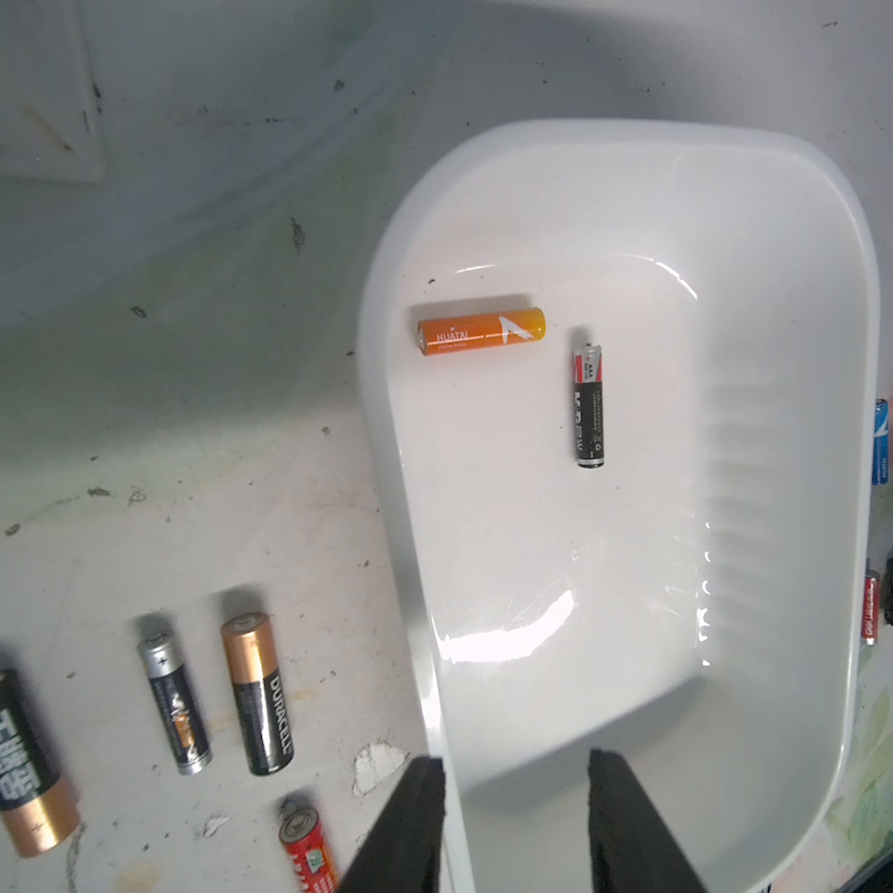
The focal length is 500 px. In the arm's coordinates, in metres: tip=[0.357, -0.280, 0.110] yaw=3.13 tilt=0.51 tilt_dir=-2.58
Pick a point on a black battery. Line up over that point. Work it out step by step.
Black battery: pixel (588, 405)
Where the gripper would land: (403, 574)
Offset right in the picture ≈ 0.069 m
Offset up in the picture ≈ 0.054 m
Picture right, in the arm's axes = (cos(yaw), sin(yaw)) = (cos(3.13), sin(3.13)) = (-1.000, 0.012)
Picture up, in the arm's axes = (-sin(yaw), cos(yaw)) = (-0.012, -1.000)
Move = offset right * picture right + offset up * picture up = 0.069 * (-1.000, 0.012) + 0.054 * (-0.012, -1.000) = (-0.070, -0.053) m
New position = tip + move = (0.357, -0.280) + (-0.070, -0.053) = (0.287, -0.333) m
Distance to move = sqrt((-0.070)^2 + (-0.053)^2) = 0.088 m
Lined up before moving (within 0.02 m)? 0.088 >= 0.02, so no
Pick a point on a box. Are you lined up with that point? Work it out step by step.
Box: pixel (857, 388)
Where the gripper would land: (403, 574)
Offset right in the picture ≈ 0.139 m
Offset up in the picture ≈ 0.061 m
Picture right, in the arm's axes = (cos(yaw), sin(yaw)) = (cos(3.13), sin(3.13)) = (-1.000, 0.012)
Picture up, in the arm's axes = (-sin(yaw), cos(yaw)) = (-0.012, -1.000)
Move = offset right * picture right + offset up * picture up = 0.139 * (-1.000, 0.012) + 0.061 * (-0.012, -1.000) = (-0.140, -0.059) m
New position = tip + move = (0.357, -0.280) + (-0.140, -0.059) = (0.217, -0.339) m
Distance to move = sqrt((-0.140)^2 + (-0.059)^2) = 0.152 m
Lined up (within 0.02 m)? 0.152 >= 0.02, so no
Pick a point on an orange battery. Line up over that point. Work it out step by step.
Orange battery: pixel (483, 330)
Where the gripper would land: (403, 574)
Offset right in the picture ≈ 0.027 m
Offset up in the picture ≈ 0.078 m
Picture right, in the arm's axes = (cos(yaw), sin(yaw)) = (cos(3.13), sin(3.13)) = (-1.000, 0.012)
Picture up, in the arm's axes = (-sin(yaw), cos(yaw)) = (-0.012, -1.000)
Move = offset right * picture right + offset up * picture up = 0.027 * (-1.000, 0.012) + 0.078 * (-0.012, -1.000) = (-0.028, -0.078) m
New position = tip + move = (0.357, -0.280) + (-0.028, -0.078) = (0.329, -0.358) m
Distance to move = sqrt((-0.028)^2 + (-0.078)^2) = 0.083 m
Lined up before moving (within 0.02 m)? 0.083 >= 0.02, so no
